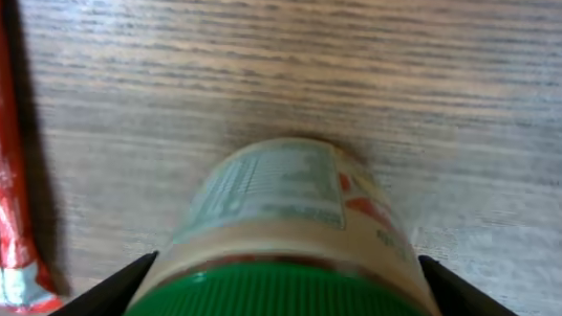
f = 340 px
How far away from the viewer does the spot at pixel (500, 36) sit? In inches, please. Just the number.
3.7
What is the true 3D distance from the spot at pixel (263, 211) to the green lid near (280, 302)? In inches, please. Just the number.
0.9
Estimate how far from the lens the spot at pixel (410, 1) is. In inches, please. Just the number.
3.6
